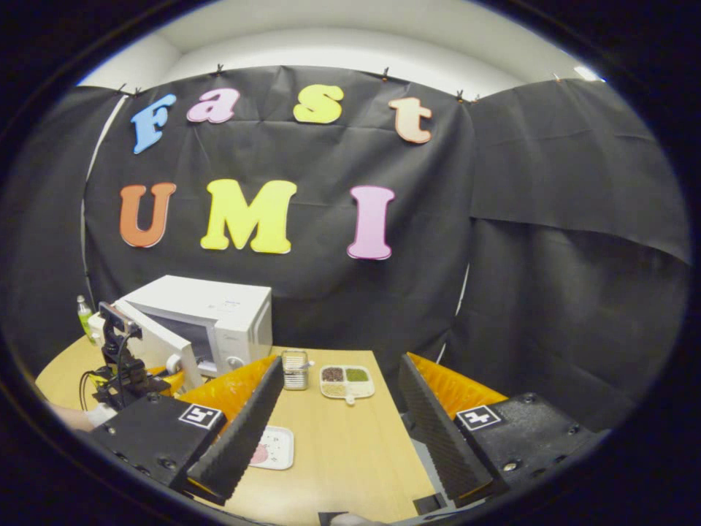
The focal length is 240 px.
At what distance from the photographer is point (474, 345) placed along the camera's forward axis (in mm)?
803

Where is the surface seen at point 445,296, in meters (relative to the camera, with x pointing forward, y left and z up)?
(0.944, -0.415, -0.160)

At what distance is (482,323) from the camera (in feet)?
2.579

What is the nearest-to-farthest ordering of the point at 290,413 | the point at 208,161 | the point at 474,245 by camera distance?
the point at 290,413 → the point at 208,161 → the point at 474,245

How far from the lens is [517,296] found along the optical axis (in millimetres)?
637

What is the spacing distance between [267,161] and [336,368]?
0.857 meters

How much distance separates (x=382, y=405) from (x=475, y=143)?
3.933ft

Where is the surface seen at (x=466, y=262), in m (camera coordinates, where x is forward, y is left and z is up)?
(0.921, -0.501, 0.005)

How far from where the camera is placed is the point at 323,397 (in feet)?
1.761

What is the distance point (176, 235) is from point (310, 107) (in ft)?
2.556

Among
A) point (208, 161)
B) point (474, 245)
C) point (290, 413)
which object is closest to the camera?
point (290, 413)

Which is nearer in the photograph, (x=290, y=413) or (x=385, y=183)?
(x=290, y=413)

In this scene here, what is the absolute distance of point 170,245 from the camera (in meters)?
0.687

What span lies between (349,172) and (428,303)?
681mm

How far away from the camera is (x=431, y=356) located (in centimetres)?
101.7

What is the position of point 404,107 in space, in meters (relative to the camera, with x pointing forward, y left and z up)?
(0.784, -0.250, 0.773)

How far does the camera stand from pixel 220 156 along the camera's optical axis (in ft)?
2.349

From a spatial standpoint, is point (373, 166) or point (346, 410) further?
point (373, 166)

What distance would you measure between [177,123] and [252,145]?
0.394 metres

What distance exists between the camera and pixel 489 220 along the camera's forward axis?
79.6cm

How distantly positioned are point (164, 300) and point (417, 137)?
3.673ft

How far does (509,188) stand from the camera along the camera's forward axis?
26.36 inches

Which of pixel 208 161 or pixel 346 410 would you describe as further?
pixel 208 161
